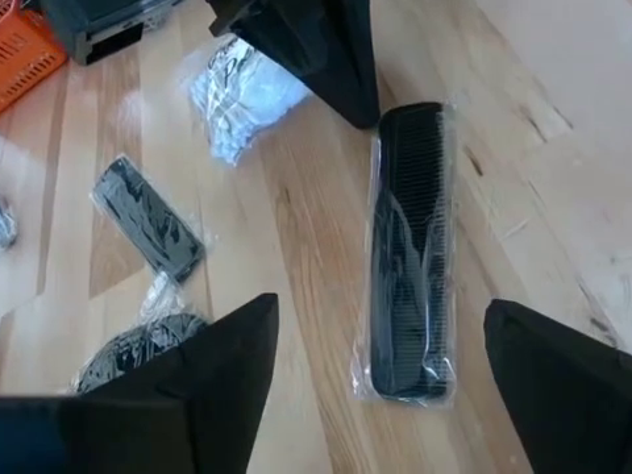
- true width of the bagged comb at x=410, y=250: 3.3cm.
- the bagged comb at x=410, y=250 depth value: 17.1cm.
